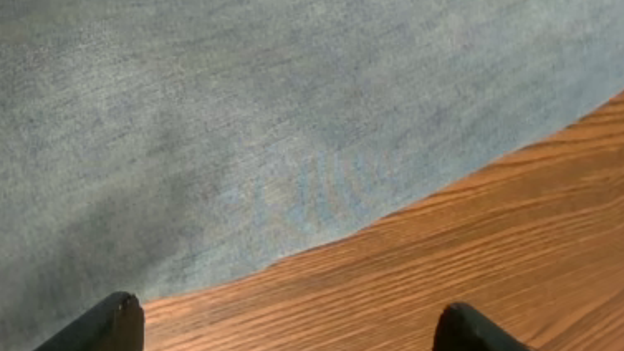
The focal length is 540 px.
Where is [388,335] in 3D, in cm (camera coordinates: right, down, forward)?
(4.3, 9.0, 31.6)

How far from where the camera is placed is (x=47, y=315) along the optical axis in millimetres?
211

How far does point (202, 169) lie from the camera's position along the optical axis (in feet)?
0.79

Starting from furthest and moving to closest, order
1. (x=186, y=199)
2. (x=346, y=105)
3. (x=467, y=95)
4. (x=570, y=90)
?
(x=570, y=90) → (x=467, y=95) → (x=346, y=105) → (x=186, y=199)

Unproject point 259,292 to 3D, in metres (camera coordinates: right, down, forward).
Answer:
(-0.027, 0.057, 0.272)

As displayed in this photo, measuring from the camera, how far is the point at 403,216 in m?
0.30

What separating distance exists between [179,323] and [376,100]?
14.7 centimetres

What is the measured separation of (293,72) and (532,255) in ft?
0.69

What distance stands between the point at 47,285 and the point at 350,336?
162 millimetres

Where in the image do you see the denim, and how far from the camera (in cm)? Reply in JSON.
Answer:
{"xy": [260, 32], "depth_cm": 23.5}

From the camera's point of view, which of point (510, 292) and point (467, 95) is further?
point (510, 292)

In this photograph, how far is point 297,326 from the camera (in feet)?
0.94

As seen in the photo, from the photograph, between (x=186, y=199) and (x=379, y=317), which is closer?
(x=186, y=199)

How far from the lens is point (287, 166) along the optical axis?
0.26 metres

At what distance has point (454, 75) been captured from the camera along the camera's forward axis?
30.0cm

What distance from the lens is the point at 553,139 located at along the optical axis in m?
0.35

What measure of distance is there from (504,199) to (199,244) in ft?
0.63

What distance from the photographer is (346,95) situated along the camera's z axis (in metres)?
0.27
